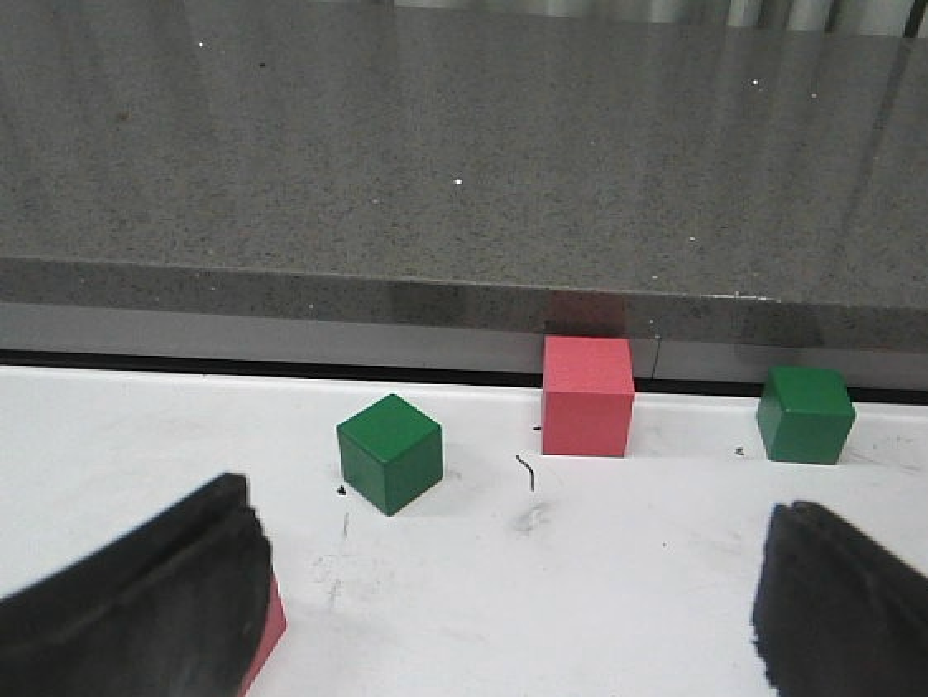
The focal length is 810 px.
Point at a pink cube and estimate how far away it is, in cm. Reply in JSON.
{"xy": [586, 404], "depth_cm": 53.8}
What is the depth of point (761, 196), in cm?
68.9
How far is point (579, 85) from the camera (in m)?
0.870
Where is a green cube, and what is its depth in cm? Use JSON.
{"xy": [387, 444], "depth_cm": 50.4}
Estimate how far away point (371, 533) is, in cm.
51.0
